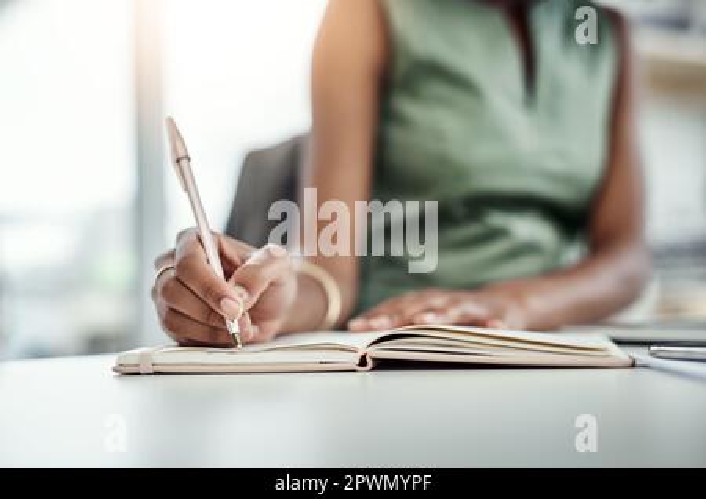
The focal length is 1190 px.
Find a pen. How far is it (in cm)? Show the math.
Location: (198, 211)
Edges: (168, 118), (239, 347)
Apparent size = √((239 - 168)² + (347 - 118)²) = 240 px
Real size ≈ 13.4 cm
Depth = focal length · real size / apparent size = 1190 · 13.4 / 240 = 66.4 cm
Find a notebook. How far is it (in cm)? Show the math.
Location: (377, 353)
Edges: (118, 358), (631, 358)
Apparent size = 631 - 118 = 513 px
Real size ≈ 26.4 cm
Depth = focal length · real size / apparent size = 1190 · 26.4 / 513 = 61.2 cm
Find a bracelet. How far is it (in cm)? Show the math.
Location: (327, 289)
Edges: (311, 262), (338, 322)
Apparent size = √((338 - 311)² + (322 - 262)²) = 66 px
Real size ≈ 4.8 cm
Depth = focal length · real size / apparent size = 1190 · 4.8 / 66 = 86.5 cm
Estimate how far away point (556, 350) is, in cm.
61.1
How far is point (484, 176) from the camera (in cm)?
100.8
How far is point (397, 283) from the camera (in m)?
1.013
